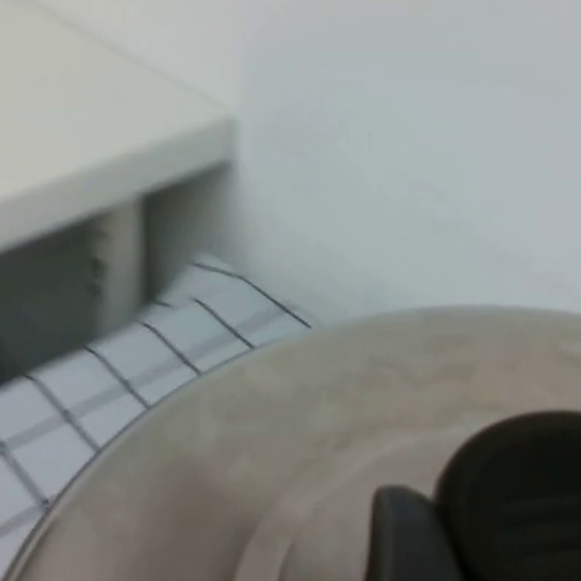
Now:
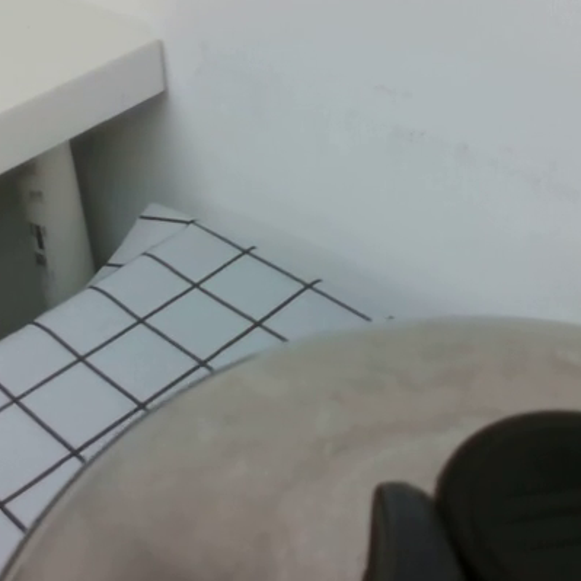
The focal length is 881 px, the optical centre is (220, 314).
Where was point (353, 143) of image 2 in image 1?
[392, 230]
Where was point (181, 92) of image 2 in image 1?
[246, 161]
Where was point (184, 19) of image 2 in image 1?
[257, 100]
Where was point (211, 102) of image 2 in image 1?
[271, 174]
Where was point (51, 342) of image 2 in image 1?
[102, 370]
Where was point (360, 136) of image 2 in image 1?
[399, 225]
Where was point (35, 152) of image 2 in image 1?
[110, 198]
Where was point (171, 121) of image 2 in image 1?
[232, 184]
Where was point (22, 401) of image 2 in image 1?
[71, 418]
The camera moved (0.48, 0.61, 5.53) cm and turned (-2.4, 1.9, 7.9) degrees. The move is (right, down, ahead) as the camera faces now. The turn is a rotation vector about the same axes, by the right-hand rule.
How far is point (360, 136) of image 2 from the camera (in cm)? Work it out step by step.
Match in image 1: (399, 225)
Lens distortion: small
With the camera's turn undone = (399, 225) rotated by (2.4, -1.9, -7.9) degrees = (353, 166)
Disparity in y = 166 - 136 = 30 px
Pixels from centre = 166 - 314 = -148 px
Depth = (focal length * move down - pixels from centre * move ahead) / disparity = (881 * 0.61 - (-148) * 5.53) / 30 = (537.41 - (-818.44)) / 30 = 1355.85 / 30 = 45.2 cm
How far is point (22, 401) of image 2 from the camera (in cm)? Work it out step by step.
Match in image 1: (71, 418)
Lens distortion: small
With the camera's turn undone = (71, 418) rotated by (2.4, -1.9, -7.9) degrees = (55, 403)
Disparity in x = 55 - 22 = 33 px
Pixels from centre = 55 - 220 = -165 px
Depth = (focal length * move right - pixels from centre * move ahead) / disparity = (881 * 0.48 - (-165) * 5.53) / 33 = (422.88 - (-912.45)) / 33 = 1335.33 / 33 = 40.5 cm
